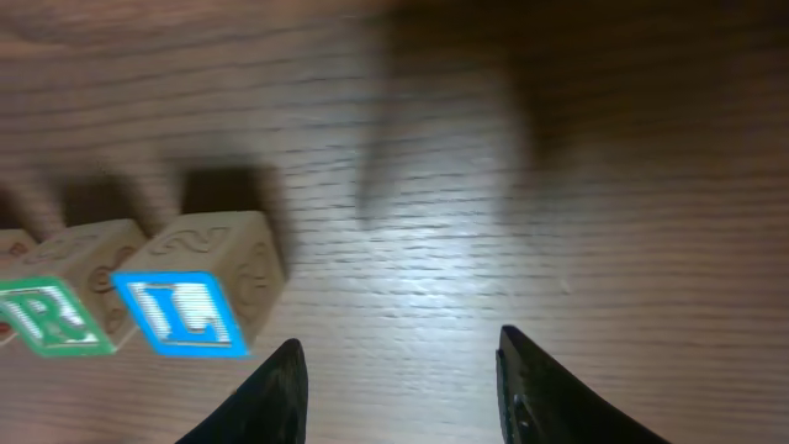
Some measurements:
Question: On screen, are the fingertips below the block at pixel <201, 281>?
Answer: yes

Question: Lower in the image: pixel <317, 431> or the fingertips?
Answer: pixel <317, 431>

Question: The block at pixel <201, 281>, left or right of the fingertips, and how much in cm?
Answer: 5 centimetres to the left

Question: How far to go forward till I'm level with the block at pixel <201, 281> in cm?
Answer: roughly 1 centimetre

